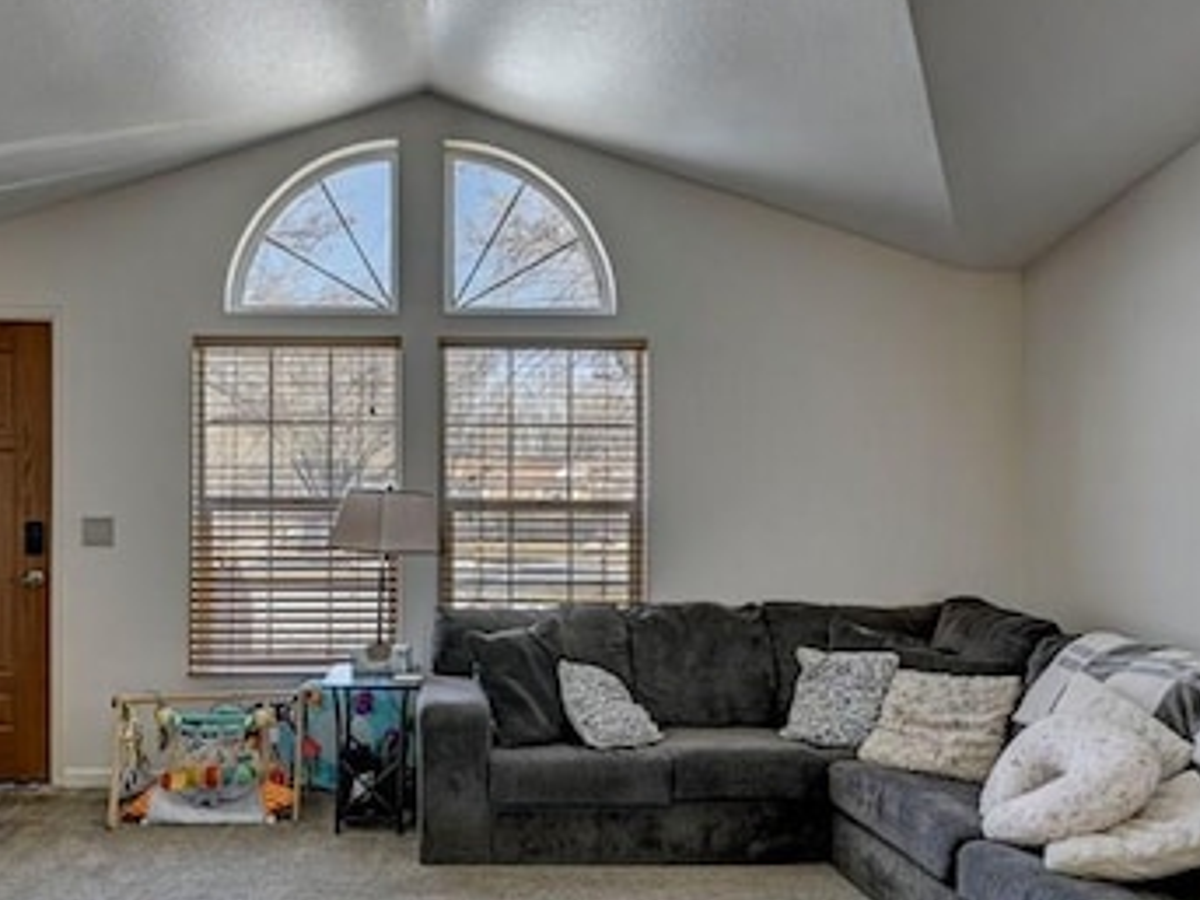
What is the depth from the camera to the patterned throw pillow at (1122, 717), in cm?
307.0
